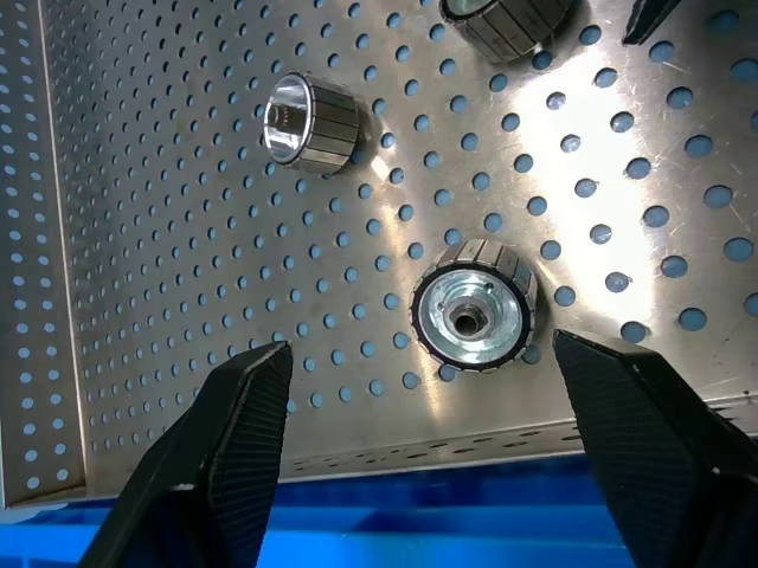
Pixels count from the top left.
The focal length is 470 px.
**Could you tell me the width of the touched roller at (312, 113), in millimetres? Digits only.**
36

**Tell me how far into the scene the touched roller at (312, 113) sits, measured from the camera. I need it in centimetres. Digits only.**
17.0

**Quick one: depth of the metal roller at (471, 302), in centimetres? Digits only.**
13.6

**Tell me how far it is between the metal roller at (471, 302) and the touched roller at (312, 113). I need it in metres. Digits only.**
0.092

